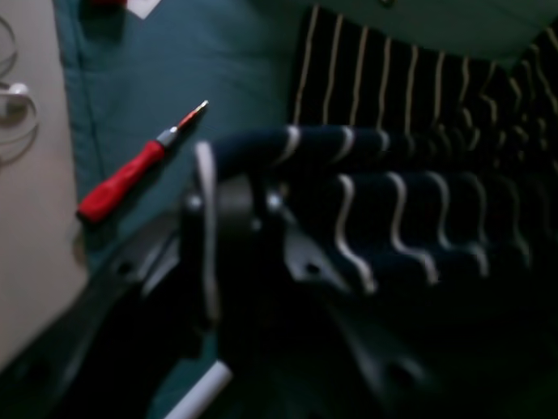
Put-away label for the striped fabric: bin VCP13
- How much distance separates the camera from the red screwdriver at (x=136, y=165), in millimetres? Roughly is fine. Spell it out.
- Three hundred eighteen millimetres.
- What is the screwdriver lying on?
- The screwdriver is lying on a green cloth.
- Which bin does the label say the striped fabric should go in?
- The label says the striped fabric should go in bin VCP13.
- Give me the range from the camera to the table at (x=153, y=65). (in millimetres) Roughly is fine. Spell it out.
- Three hundred sixty-two millimetres.
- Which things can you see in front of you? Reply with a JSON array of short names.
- ["screwdriver", "striped fabric", "green cloth", "white cable", "gripper"]
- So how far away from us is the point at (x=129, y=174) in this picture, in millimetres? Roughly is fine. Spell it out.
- Three hundred thirteen millimetres.
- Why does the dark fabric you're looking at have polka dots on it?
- The dark fabric doesn't have polka dots; it has light stripes.
